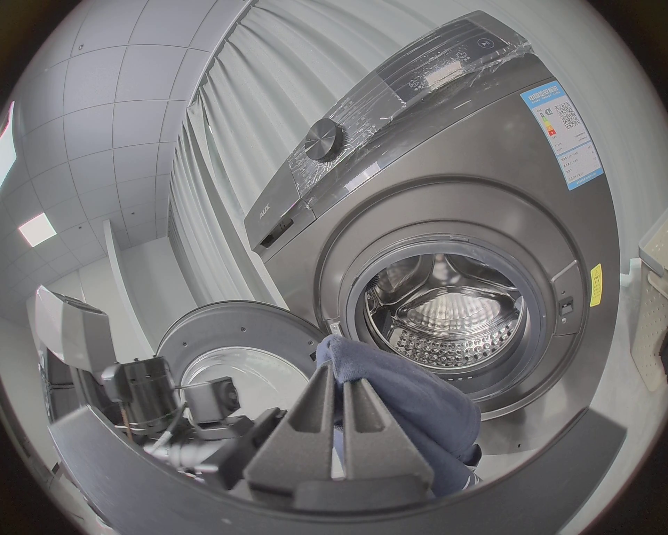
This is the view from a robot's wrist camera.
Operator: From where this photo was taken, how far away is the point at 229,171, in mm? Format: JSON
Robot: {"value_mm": 1173}
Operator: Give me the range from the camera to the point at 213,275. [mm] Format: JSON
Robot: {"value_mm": 1694}
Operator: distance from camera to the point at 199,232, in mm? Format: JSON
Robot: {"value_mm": 1563}
